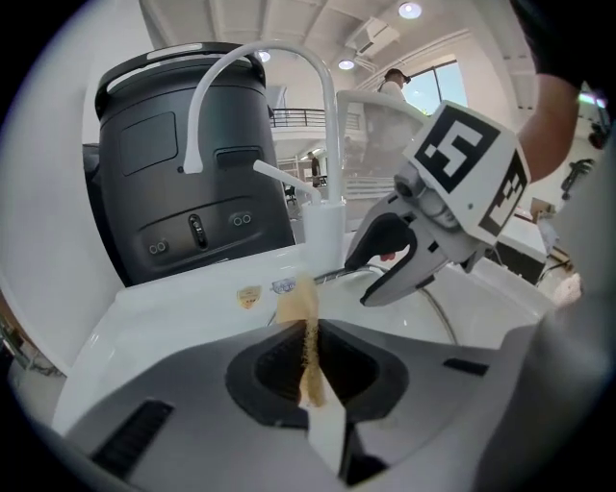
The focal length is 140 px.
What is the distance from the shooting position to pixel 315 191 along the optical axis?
17.3 cm

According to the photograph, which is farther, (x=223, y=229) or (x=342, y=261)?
(x=223, y=229)

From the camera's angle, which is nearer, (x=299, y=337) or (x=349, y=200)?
(x=299, y=337)

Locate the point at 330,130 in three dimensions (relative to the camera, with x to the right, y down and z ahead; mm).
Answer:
(25, -138, 144)

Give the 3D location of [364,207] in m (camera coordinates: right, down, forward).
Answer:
(0.239, -0.170, 0.599)

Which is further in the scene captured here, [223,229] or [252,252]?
[252,252]

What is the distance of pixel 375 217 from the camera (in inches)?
6.52

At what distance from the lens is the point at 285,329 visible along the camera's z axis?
0.083m

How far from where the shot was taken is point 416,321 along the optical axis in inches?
6.33

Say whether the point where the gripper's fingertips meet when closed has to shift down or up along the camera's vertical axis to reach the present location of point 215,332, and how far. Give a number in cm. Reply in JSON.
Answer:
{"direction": "down", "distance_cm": 6.4}

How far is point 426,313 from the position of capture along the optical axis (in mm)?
167

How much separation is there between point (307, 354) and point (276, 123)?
6132mm

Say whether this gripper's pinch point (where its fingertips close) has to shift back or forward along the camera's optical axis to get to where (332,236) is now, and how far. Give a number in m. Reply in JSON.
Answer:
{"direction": "forward", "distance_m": 0.073}

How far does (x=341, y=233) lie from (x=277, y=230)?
12.33 inches

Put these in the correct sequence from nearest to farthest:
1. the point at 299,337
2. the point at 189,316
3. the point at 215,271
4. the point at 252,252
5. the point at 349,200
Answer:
the point at 299,337, the point at 189,316, the point at 215,271, the point at 252,252, the point at 349,200

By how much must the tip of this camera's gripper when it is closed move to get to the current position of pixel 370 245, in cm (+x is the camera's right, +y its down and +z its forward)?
(7.0, -5.4, 6.8)

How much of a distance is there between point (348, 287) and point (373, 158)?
1.753ft

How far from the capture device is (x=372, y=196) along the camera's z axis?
58.8cm

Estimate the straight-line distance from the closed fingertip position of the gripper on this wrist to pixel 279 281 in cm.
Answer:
13.3

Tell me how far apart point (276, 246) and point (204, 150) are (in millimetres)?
346

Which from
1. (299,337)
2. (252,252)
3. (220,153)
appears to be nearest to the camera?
(299,337)

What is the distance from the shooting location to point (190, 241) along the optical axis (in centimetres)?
31.4

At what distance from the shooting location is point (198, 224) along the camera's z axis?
0.316 m

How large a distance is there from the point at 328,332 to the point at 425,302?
200 mm

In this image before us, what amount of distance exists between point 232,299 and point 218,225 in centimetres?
23.7

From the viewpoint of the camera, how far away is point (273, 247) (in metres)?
0.469

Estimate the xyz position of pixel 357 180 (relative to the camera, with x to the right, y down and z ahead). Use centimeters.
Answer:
(19.1, -26.3, 53.4)
